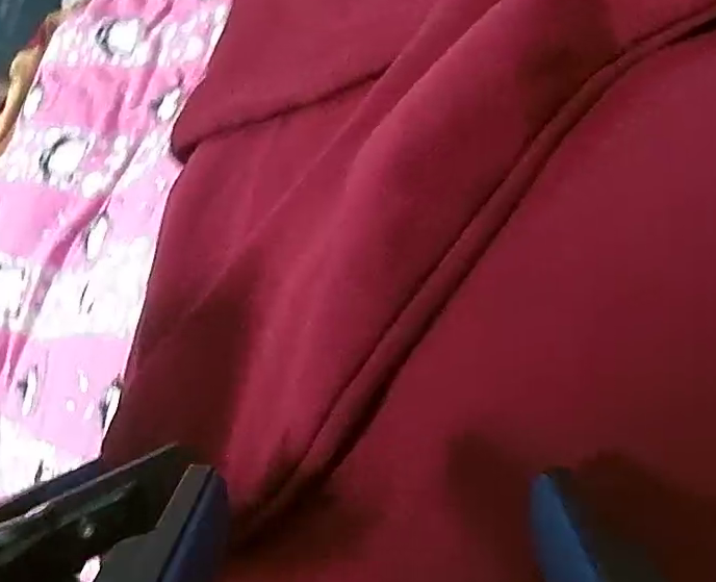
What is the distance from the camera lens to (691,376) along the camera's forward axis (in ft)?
0.382

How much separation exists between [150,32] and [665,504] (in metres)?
0.613

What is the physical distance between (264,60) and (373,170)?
170 millimetres

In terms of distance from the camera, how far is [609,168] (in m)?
0.152

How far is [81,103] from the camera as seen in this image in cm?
57.1

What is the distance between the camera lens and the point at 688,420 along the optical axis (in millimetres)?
114

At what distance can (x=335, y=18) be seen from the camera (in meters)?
0.296

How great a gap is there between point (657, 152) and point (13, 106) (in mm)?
704

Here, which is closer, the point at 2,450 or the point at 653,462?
the point at 653,462

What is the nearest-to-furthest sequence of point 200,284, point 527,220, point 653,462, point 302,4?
point 653,462, point 527,220, point 200,284, point 302,4

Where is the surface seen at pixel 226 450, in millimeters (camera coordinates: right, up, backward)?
(-45, -54, -212)

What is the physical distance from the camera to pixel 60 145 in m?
0.557

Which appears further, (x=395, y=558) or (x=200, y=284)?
(x=200, y=284)

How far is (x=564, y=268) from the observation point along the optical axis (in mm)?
151

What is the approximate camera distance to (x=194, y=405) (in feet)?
0.731

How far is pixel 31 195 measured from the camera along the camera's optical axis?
538 mm

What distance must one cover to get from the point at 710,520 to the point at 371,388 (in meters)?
0.098

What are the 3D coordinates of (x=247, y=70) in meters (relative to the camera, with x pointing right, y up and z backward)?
(-0.060, 0.119, -0.329)

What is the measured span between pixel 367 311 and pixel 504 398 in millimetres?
49

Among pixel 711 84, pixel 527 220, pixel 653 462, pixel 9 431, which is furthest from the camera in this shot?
pixel 9 431

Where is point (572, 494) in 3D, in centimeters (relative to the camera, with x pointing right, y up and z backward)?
(3.8, -3.5, -10.4)

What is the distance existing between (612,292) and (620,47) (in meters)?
0.071

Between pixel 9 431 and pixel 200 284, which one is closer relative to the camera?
pixel 200 284
